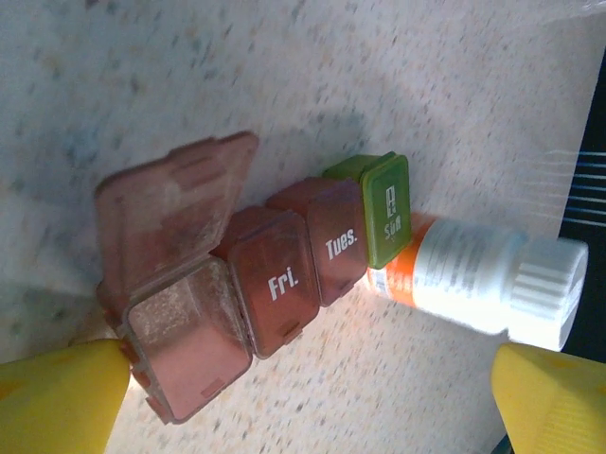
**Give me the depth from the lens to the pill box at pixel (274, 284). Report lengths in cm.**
roughly 10.5 centimeters

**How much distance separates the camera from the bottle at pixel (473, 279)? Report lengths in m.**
roughly 0.138 meters

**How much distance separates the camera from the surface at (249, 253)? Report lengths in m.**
roughly 0.097 meters

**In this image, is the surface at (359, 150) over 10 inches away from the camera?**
nope

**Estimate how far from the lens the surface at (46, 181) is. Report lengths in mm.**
roughly 81 millimeters

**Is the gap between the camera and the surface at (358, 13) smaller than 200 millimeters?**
yep

